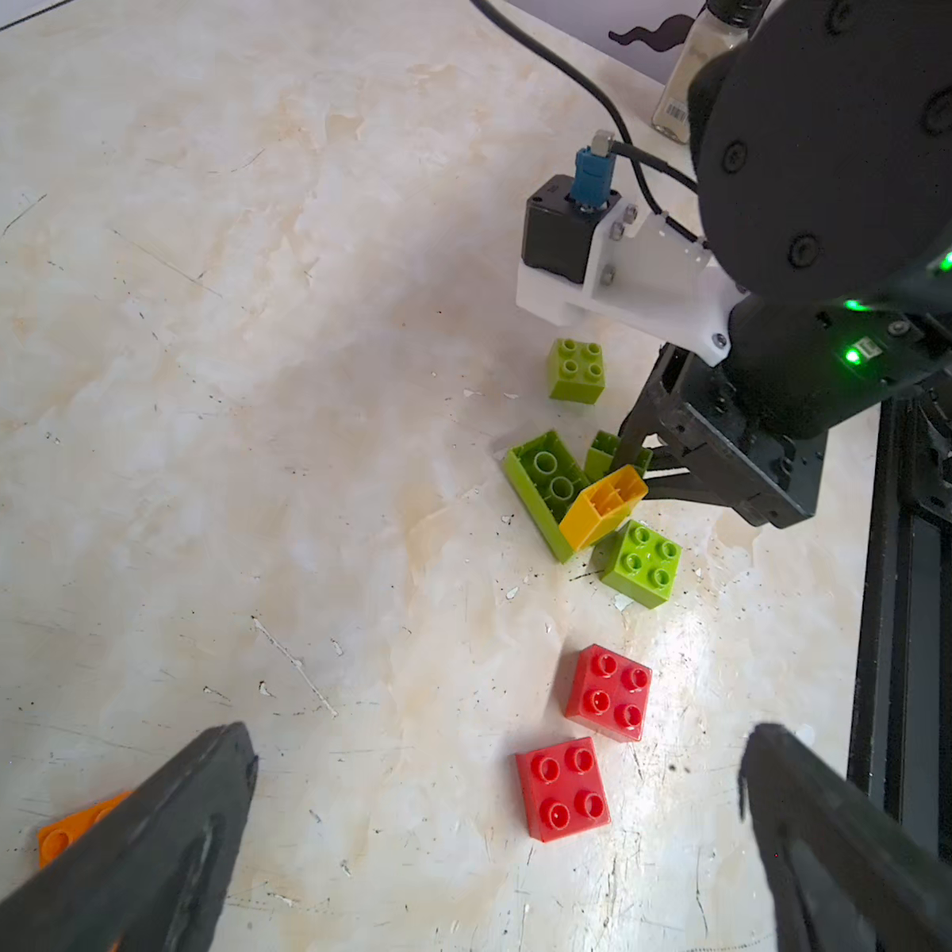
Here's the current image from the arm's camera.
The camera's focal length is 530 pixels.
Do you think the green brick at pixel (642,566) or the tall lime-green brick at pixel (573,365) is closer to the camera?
the green brick

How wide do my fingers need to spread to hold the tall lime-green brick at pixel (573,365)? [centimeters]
approx. 3.7 cm

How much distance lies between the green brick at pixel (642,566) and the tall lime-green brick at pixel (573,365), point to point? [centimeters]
approx. 12.3 cm

